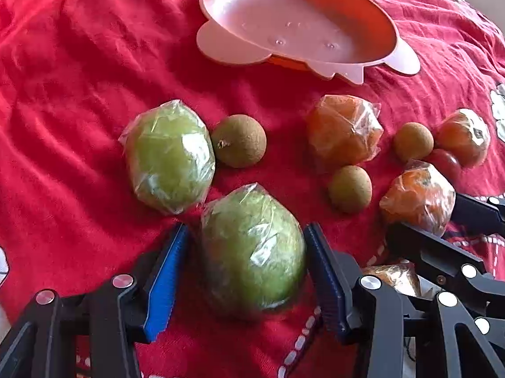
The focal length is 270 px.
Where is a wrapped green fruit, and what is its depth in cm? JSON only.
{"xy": [252, 249], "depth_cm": 9.0}
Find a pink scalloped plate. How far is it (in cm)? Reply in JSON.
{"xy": [299, 23], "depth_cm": 19.8}
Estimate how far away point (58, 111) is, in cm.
13.2
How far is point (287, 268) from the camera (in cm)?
9.0
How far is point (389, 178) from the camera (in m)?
0.14
